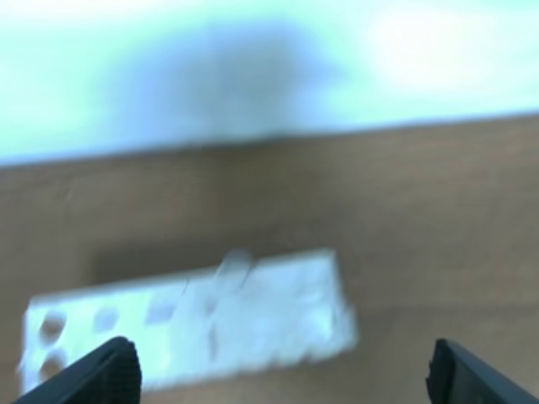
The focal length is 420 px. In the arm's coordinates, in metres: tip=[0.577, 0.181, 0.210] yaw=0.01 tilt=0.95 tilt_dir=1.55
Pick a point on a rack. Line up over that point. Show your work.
Rack: at (182, 331)
Where the gripper would land: (296, 378)
Error right in the picture ≈ -0.063 m
Error up in the picture ≈ 0.022 m
Picture right, in the arm's axes = (cos(yaw), sin(yaw)) = (cos(0.01), sin(0.01)) = (1.000, 0.010)
Picture up, in the arm's axes = (-sin(yaw), cos(yaw)) = (-0.010, 1.000)
Move = error right × picture right + error up × picture up = -0.063 × (1.000, 0.010) + 0.022 × (-0.010, 1.000) = (-0.063, 0.021) m
New position = tip + move = (0.577, 0.181) + (-0.063, 0.021) = (0.514, 0.202) m
Length of the move = √((-0.063)² + 0.021²) = 0.066 m
Lined up to begin with (within 0.02 m)? 0.066 ≥ 0.02, so no
